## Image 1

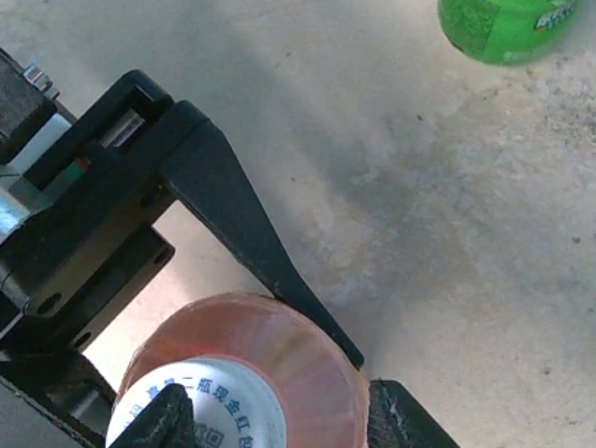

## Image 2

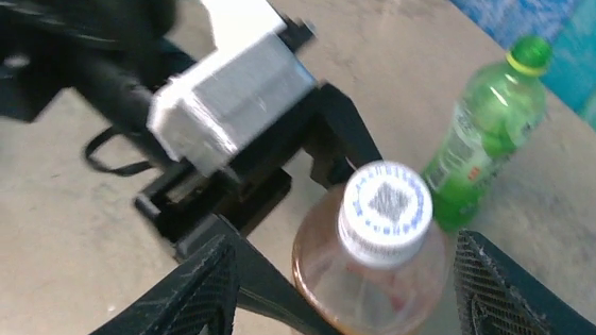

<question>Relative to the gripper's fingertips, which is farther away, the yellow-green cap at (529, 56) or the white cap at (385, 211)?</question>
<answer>The yellow-green cap</answer>
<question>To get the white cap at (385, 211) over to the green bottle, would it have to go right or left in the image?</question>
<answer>Right</answer>
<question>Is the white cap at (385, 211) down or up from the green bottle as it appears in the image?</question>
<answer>Down</answer>
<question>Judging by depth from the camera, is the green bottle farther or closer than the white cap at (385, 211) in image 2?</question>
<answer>Farther</answer>
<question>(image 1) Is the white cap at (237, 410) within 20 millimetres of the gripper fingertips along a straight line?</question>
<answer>Yes</answer>
